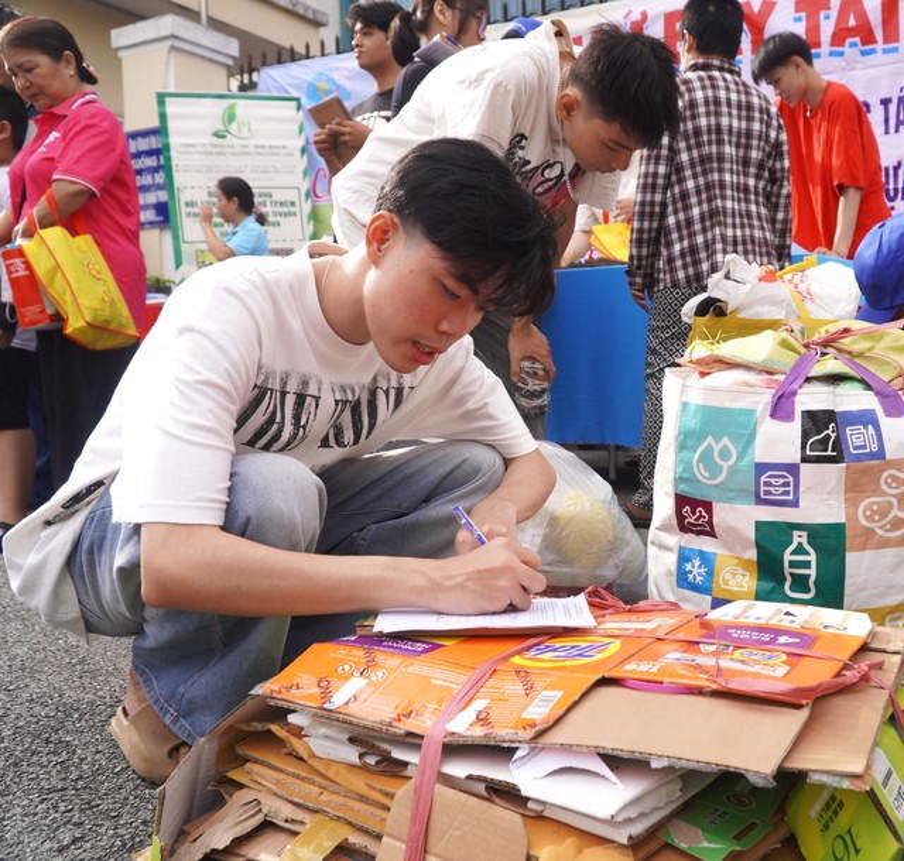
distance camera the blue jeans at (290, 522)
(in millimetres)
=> I'd say 1688 millimetres.
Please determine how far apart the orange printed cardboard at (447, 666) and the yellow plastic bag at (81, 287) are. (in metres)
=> I get 1.671 metres.
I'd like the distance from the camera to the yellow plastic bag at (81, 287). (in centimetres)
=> Roughly 286.2 centimetres.
